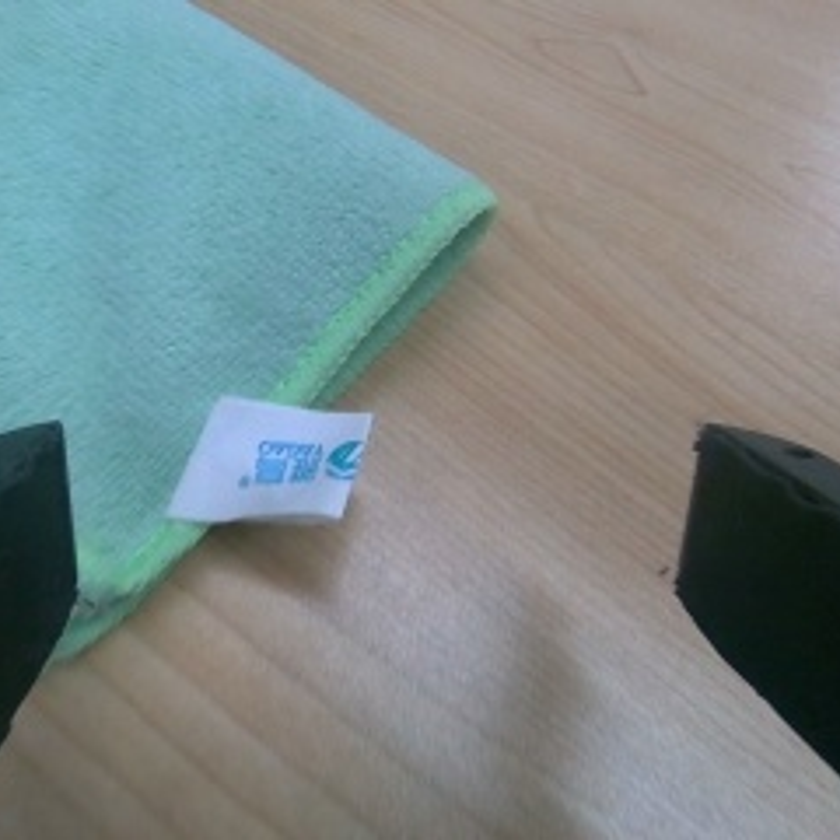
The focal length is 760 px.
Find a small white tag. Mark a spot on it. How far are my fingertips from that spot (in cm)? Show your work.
Where the fingertips would meet: at (370, 463), depth ≈ 11.2 cm
Small white tag: at (278, 456), depth ≈ 12.7 cm
Forward = object depth - fingertip depth = 12.7 - 11.2 = 1.5 cm
Right of the fingertips ≈ -1.4 cm
Down from the fingertips ≈ 0.0 cm
Total distance = √(forward² + right² + down²) = √(1.5² + (-1.4)² + 0.0²) = 2.1 cm
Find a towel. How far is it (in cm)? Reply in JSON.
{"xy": [78, 225], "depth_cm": 15.2}
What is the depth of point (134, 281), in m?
0.15
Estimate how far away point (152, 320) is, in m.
0.14
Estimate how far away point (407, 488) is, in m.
0.14
